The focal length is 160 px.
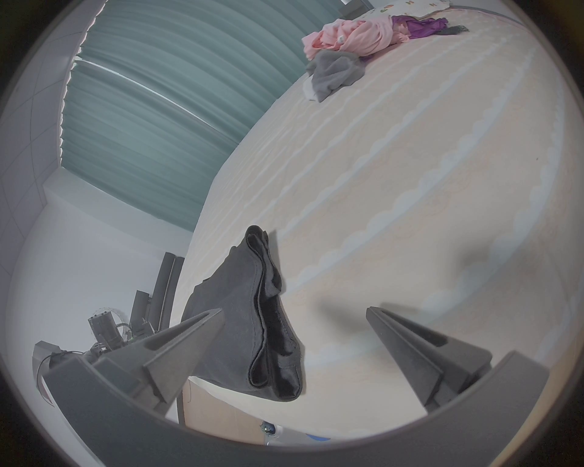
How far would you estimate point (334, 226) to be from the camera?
6.16 inches

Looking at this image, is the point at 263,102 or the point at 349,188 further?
the point at 263,102

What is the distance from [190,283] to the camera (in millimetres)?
511

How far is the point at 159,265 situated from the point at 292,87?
278.6 cm

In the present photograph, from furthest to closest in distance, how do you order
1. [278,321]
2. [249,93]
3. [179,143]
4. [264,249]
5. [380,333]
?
[179,143] → [249,93] → [264,249] → [278,321] → [380,333]

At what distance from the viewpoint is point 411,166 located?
115mm

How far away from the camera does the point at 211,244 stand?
18.36 inches

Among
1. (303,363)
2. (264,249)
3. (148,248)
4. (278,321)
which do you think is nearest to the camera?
(303,363)

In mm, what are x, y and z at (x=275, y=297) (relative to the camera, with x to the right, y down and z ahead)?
(-18, 72, 170)

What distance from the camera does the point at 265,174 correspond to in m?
0.356

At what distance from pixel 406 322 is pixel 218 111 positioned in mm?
1766

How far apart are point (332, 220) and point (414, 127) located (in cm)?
13.9

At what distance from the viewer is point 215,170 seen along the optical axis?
1.635 meters

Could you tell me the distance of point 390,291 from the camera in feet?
0.316

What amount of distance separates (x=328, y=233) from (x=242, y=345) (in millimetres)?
170

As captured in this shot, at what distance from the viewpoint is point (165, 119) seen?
41.83 inches

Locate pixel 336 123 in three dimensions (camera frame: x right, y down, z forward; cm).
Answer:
(7.7, -18.8, 22.9)

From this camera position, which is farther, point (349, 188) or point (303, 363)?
point (349, 188)

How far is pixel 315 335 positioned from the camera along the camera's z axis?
0.399 ft

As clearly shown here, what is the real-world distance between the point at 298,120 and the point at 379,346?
0.471 m

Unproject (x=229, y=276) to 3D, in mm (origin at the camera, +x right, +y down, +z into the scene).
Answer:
(-103, 71, 247)

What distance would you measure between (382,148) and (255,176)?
0.330 m

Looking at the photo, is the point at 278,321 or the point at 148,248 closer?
the point at 278,321
